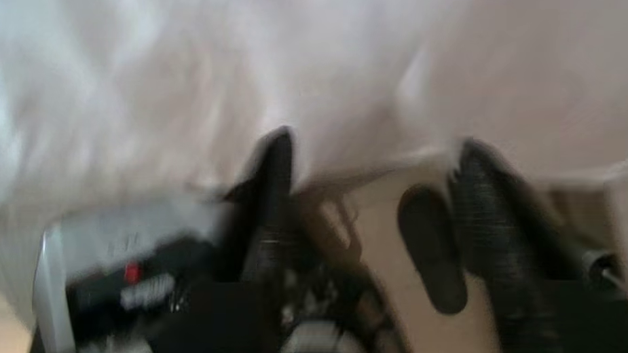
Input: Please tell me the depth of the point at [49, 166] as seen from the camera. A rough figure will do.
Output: 37 centimeters from the camera.
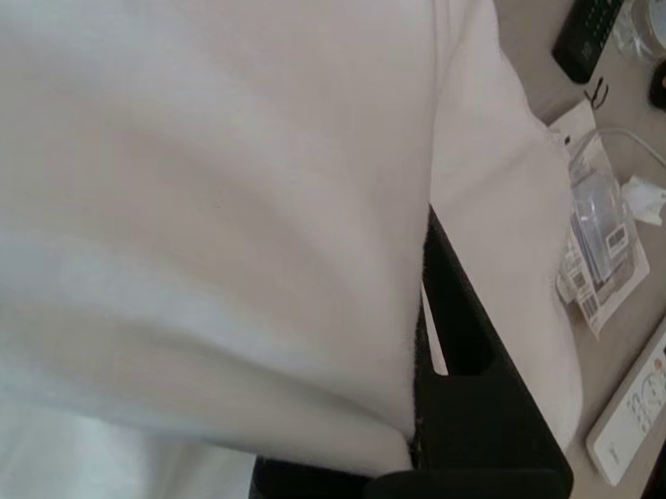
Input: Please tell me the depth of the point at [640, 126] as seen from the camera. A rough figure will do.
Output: 58 centimeters from the camera.
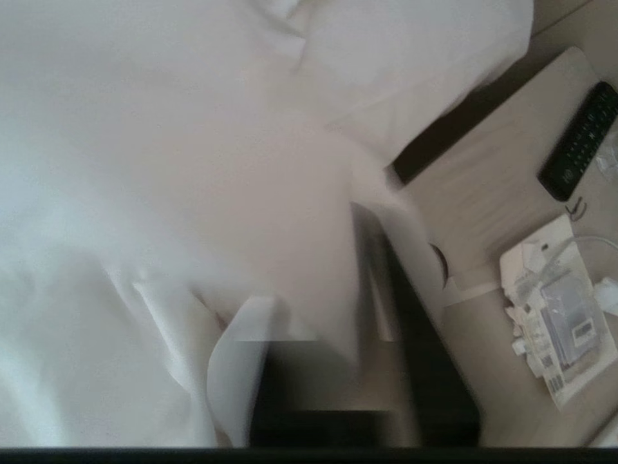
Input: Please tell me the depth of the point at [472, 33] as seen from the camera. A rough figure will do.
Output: 37 centimeters from the camera.
